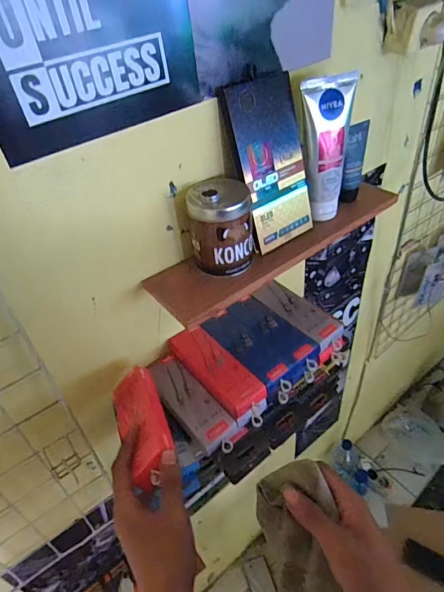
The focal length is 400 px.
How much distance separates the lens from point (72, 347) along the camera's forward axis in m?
0.474

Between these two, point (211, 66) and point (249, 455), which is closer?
point (211, 66)

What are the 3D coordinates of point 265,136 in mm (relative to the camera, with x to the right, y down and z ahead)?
(52, -188, 468)

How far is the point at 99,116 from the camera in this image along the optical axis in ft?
1.261

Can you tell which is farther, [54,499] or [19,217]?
[54,499]

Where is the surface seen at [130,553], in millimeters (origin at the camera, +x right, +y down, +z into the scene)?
(-87, 243, 375)

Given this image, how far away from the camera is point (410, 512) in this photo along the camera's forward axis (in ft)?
4.559

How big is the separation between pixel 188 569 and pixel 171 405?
7.61 inches

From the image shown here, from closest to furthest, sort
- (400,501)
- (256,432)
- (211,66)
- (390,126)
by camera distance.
(211,66), (256,432), (390,126), (400,501)

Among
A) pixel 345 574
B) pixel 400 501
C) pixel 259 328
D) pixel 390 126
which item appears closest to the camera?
pixel 345 574

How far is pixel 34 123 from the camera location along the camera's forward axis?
34.0cm

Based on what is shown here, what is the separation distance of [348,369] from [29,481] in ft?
2.881

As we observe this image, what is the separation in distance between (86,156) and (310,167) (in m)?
0.283

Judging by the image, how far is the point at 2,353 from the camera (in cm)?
41.5

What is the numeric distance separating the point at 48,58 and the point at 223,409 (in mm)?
416

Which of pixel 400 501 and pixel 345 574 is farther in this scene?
pixel 400 501

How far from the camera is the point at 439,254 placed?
1074 millimetres

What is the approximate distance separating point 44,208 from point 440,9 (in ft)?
1.907

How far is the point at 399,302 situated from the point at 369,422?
2.154ft

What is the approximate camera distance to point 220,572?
1.230 m

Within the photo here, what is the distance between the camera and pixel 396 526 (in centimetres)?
137.3

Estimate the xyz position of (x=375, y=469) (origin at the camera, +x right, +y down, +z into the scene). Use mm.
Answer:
(558, 630, 1437)

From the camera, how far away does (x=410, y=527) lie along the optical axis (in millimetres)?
1368
